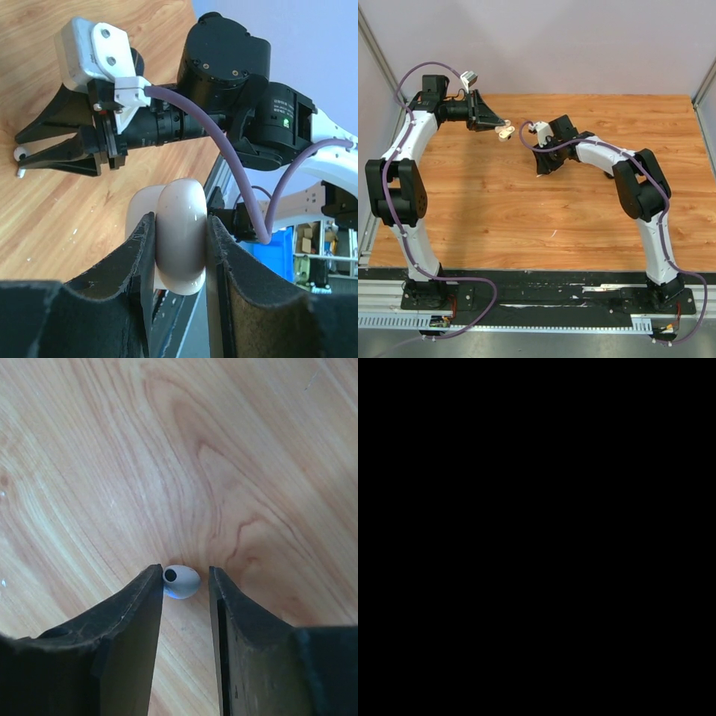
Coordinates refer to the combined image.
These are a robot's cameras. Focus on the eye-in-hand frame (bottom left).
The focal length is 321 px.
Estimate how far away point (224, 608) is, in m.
0.095
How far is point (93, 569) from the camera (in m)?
0.168
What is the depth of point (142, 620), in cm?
9.8
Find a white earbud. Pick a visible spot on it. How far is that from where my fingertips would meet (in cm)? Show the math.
Where the fingertips would meet: pixel (186, 574), depth ~ 14.9 cm
White earbud: pixel (182, 581), depth ~ 14.8 cm
Forward = object depth - fingertip depth = 14.8 - 14.9 = -0.1 cm
Right of the fingertips ~ -0.2 cm
Down from the fingertips ~ 0.4 cm
Straight-line distance = sqrt(forward**2 + right**2 + down**2) = sqrt((-0.1)**2 + (-0.2)**2 + 0.4**2) = 0.5 cm
